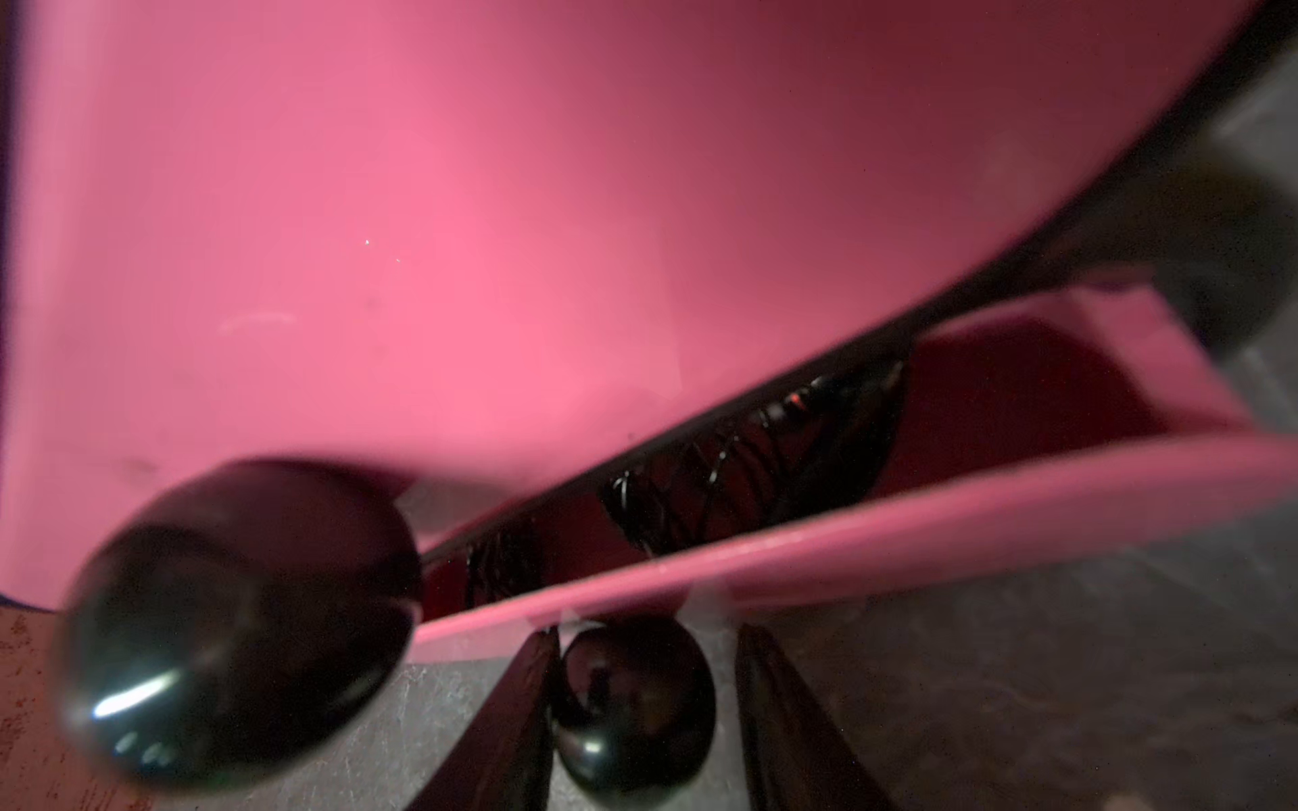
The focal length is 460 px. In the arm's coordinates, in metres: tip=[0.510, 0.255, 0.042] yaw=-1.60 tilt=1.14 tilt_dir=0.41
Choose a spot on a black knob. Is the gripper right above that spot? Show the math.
Black knob: at (241, 620)
Spot straight below the gripper: (642, 656)
Error right in the image ≈ 0.016 m, after correcting for the viewing angle (in raw pixels, the point is left of the landing spot)
Error up in the image ≈ 0.001 m
Image right, in the arm's axes = (cos(yaw), sin(yaw)) = (cos(-1.60), sin(-1.60)) = (-0.029, -1.000)
Image up, in the arm's axes = (-sin(yaw), cos(yaw)) = (1.000, -0.029)
Move = error right × image right + error up × image up = 0.016 × (-0.029, -1.000) + 0.001 × (1.000, -0.029) = (0.001, -0.016) m
Goal = tip + move = (0.510, 0.255) + (0.001, -0.016) = (0.511, 0.239) m
Length of the move = √(0.001² + (-0.016)²) = 0.016 m
Lined up (within 0.02 m)? 0.016 < 0.02, so yes
